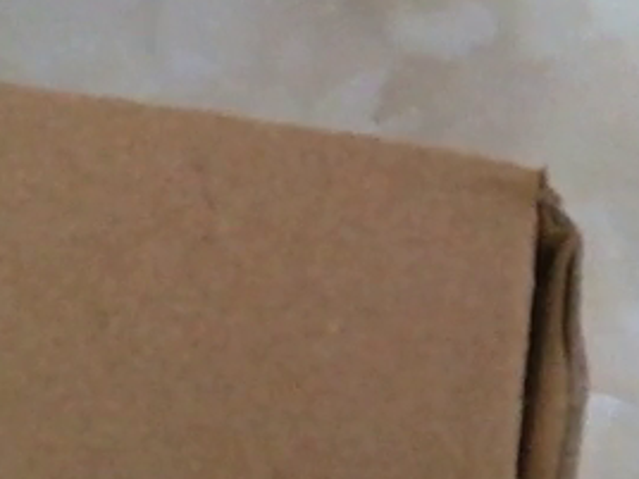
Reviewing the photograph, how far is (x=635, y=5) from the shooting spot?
234 millimetres

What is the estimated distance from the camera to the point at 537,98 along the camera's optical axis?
0.737 feet

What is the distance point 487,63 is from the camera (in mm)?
228

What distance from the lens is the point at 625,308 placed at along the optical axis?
206 mm

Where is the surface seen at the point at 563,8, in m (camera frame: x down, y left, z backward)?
(-0.057, -0.061, -0.234)

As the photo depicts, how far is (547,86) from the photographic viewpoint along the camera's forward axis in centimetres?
22.6

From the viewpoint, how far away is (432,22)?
23.2 cm

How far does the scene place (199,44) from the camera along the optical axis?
0.229m

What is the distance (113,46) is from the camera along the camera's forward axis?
0.229m

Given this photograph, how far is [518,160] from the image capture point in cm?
21.9
